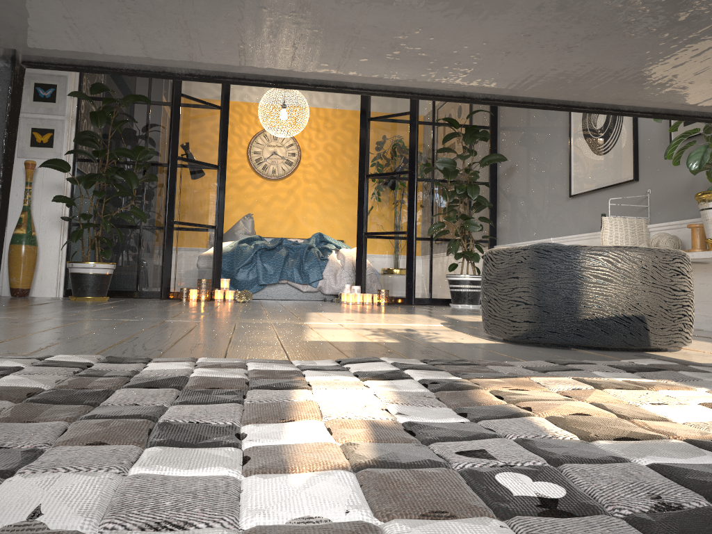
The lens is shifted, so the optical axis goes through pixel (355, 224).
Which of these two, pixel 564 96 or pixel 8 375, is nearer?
pixel 564 96

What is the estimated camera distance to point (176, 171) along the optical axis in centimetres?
523

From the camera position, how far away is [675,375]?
1.29 m

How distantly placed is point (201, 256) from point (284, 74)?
15.9ft

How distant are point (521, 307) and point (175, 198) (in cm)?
381

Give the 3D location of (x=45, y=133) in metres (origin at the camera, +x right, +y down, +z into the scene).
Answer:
(-2.68, -0.79, 5.31)

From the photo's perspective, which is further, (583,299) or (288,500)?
(583,299)

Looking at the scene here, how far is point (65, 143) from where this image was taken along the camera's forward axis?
5.34m

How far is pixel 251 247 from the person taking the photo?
20.5ft

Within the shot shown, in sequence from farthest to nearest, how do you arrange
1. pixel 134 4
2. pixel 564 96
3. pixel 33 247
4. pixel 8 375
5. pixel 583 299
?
pixel 33 247, pixel 583 299, pixel 8 375, pixel 564 96, pixel 134 4

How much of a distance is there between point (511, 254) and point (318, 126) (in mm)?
6748

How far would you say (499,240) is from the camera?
19.8 ft

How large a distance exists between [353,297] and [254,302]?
87 centimetres

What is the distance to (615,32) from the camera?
2.05 ft

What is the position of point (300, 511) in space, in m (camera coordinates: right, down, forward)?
(-0.04, 0.22, 0.48)

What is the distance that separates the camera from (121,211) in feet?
18.1

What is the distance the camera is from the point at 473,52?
0.69 m

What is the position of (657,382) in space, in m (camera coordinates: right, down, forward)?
(0.59, 0.31, 1.20)

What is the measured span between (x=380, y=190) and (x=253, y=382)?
4.80 m

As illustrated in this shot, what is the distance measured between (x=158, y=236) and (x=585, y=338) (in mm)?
4406

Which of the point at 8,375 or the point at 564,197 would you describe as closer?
the point at 8,375

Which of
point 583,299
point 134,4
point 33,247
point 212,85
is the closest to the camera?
point 134,4

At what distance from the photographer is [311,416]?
788 millimetres
